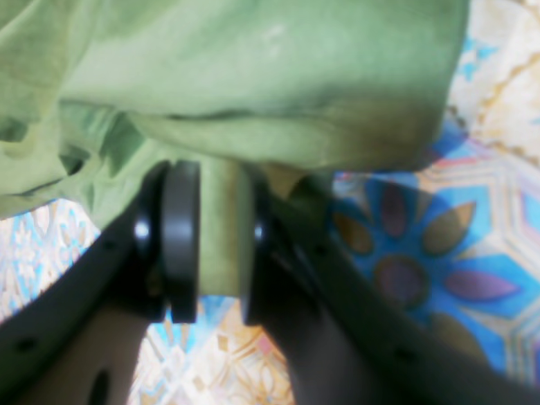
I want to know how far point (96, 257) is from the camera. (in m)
0.075 metres

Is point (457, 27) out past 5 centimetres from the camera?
yes

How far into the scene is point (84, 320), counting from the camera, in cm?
6.0 centimetres

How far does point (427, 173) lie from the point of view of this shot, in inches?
4.8 inches

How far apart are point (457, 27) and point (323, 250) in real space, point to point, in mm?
70 millimetres

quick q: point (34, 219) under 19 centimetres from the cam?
no

